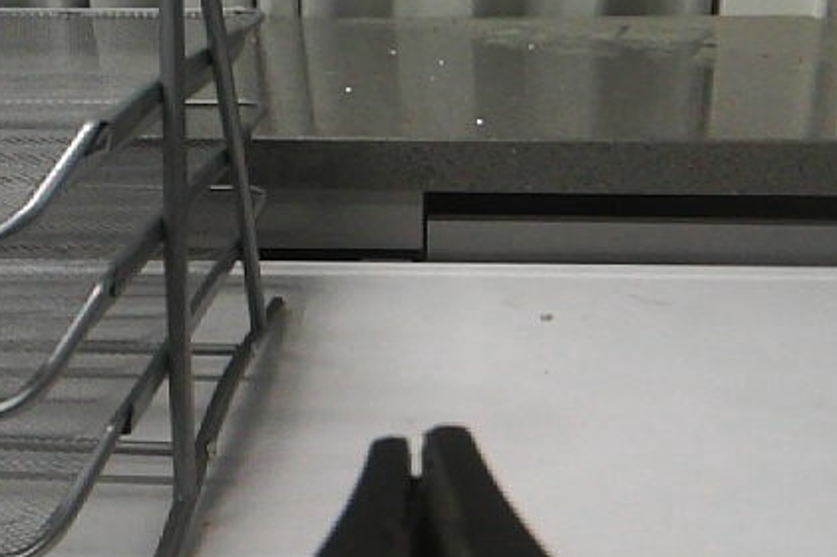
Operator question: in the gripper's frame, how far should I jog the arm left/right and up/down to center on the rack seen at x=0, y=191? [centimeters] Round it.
left: 16 centimeters / down: 4 centimeters
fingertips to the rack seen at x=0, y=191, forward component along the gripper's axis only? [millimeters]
about 250 millimeters
